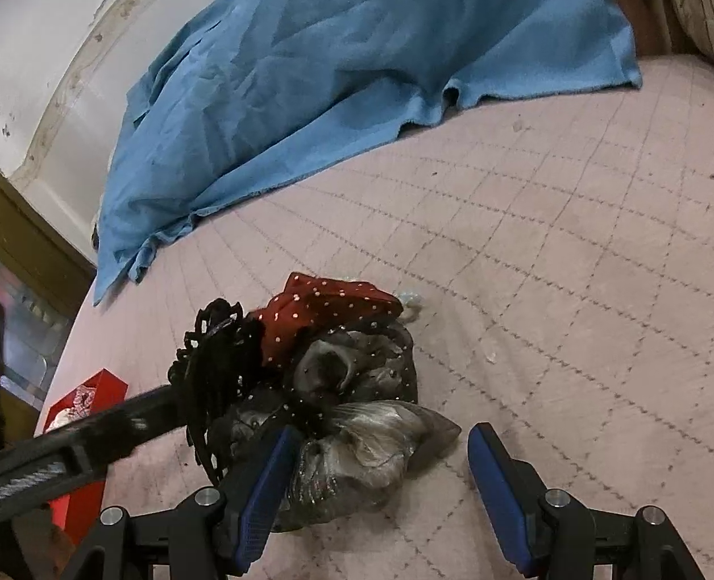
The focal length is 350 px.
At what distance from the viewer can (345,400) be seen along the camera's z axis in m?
0.126

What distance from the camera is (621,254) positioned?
5.43 inches

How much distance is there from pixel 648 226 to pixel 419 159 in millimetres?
198

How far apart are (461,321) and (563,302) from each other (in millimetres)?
51

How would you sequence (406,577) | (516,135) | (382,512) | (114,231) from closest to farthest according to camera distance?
(406,577) < (382,512) < (516,135) < (114,231)

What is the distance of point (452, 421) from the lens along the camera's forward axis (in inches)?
5.34

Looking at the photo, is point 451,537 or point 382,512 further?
point 382,512

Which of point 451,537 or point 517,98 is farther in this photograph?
point 517,98

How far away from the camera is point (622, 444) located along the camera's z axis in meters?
0.091

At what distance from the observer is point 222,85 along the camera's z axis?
0.381m

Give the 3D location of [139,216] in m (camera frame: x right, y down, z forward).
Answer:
(-0.392, -0.144, 0.534)

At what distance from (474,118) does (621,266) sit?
227 millimetres

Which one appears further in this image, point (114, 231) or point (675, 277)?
point (114, 231)

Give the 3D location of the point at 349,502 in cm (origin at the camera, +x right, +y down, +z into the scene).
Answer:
(-0.4, 7.1, 10.2)

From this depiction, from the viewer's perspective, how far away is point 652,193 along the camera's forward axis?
0.479 feet

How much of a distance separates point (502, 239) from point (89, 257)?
1424 millimetres

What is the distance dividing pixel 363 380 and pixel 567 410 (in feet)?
0.271

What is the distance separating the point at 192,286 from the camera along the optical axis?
0.364m

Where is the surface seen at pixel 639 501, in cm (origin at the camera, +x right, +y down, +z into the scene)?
(9.8, 7.0, 7.4)

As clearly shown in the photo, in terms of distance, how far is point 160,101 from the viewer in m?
0.543

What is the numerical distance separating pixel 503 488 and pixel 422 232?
0.174 meters

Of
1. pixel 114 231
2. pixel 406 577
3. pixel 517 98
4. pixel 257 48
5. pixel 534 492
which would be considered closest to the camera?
pixel 534 492

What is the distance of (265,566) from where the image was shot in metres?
0.127
